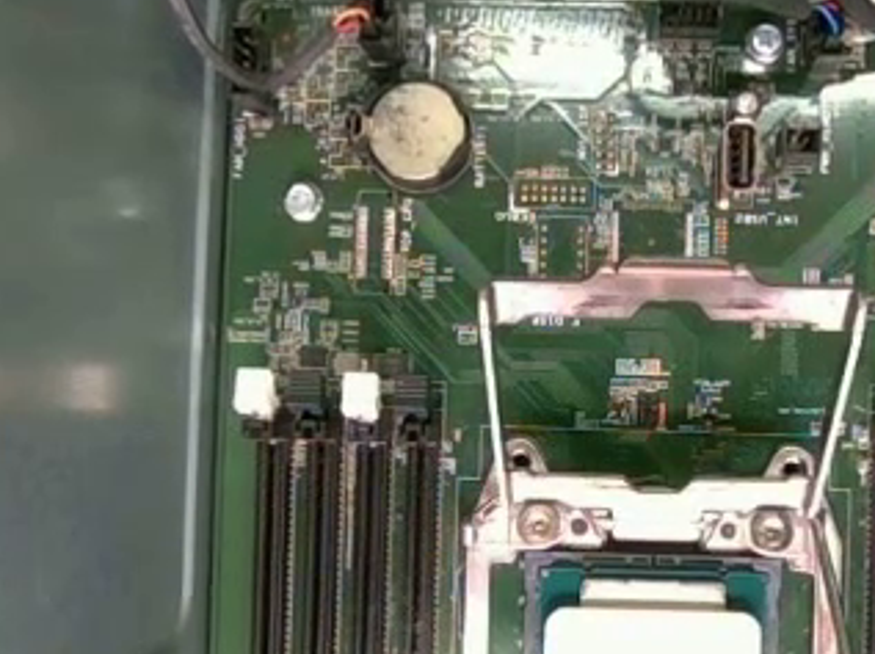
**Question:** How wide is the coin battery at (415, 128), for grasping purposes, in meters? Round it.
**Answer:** 0.02

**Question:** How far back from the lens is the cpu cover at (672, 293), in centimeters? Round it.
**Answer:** 22

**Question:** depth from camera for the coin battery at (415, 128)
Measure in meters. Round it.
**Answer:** 0.22

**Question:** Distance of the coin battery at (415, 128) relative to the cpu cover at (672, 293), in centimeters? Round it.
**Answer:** 6

